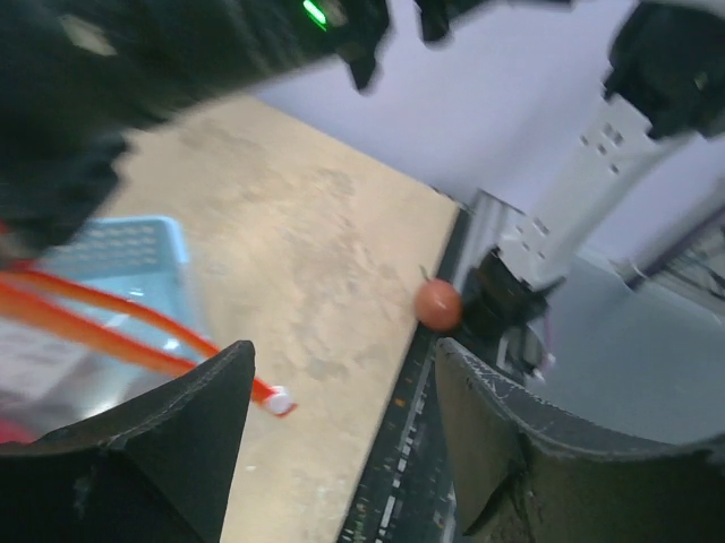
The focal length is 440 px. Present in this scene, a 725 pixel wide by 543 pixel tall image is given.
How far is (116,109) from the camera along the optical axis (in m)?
0.120

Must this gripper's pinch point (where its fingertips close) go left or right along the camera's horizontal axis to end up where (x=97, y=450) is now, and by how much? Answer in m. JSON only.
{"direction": "left", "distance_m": 0.030}

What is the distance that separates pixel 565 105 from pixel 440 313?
374mm

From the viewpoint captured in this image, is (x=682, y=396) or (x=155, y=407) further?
(x=682, y=396)

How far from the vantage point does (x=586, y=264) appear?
754 millimetres

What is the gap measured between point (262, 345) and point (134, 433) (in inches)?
16.43

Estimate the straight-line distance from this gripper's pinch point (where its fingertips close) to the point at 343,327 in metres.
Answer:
0.382

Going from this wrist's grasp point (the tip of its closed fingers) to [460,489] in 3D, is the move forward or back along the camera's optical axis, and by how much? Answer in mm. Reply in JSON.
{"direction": "back", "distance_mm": 34}

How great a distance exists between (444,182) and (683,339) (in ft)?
1.554

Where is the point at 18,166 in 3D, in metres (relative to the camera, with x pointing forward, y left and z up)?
(0.124, 0.099, 0.031)

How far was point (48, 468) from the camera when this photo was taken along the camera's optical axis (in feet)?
0.168

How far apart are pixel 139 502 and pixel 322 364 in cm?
42.2

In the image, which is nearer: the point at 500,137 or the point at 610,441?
the point at 610,441

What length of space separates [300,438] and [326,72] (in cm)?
57.9

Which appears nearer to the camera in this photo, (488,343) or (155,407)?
(155,407)

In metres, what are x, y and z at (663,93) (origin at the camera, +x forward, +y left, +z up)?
(0.296, -0.200, 0.124)

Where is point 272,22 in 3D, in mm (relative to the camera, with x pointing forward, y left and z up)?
(109, 24, 63)

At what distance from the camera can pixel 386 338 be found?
53.8 centimetres

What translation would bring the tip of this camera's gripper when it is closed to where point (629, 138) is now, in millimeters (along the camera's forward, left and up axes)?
(176, -202, 127)

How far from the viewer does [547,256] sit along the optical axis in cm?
42.3

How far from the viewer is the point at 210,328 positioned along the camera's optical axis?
1.544ft

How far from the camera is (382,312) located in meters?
0.560

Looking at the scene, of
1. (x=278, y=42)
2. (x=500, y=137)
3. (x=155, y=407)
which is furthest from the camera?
(x=500, y=137)

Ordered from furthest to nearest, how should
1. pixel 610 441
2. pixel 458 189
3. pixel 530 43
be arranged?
1. pixel 458 189
2. pixel 530 43
3. pixel 610 441

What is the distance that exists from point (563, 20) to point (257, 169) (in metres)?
0.462

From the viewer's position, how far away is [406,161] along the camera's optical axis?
0.793 metres

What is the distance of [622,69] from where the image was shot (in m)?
0.310
